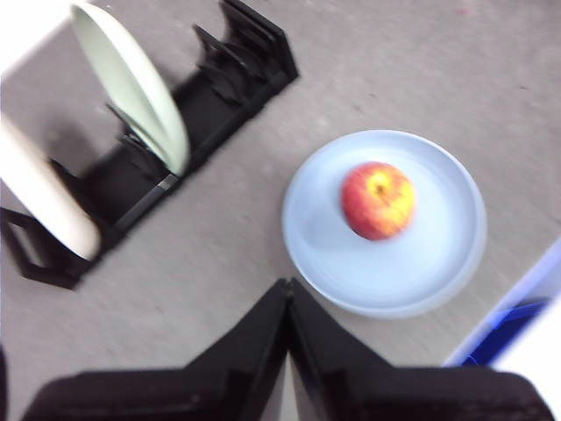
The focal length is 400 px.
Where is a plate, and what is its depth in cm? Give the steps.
Location: (404, 275)
Endpoints: (282, 223), (486, 223)
Apparent size = 486 - 282 = 204 px
Actual size ≈ 20.6 cm
Depth = focal length · actual size / apparent size = 400 · 20.6 / 204 = 40.4 cm
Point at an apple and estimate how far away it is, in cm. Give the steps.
Location: (377, 192)
Endpoints: (378, 162), (378, 239)
Apparent size = 239 - 162 = 77 px
Actual size ≈ 8.3 cm
Depth = focal length · actual size / apparent size = 400 · 8.3 / 77 = 43.1 cm
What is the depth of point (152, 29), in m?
0.636
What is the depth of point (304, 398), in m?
0.094
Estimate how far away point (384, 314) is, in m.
0.385
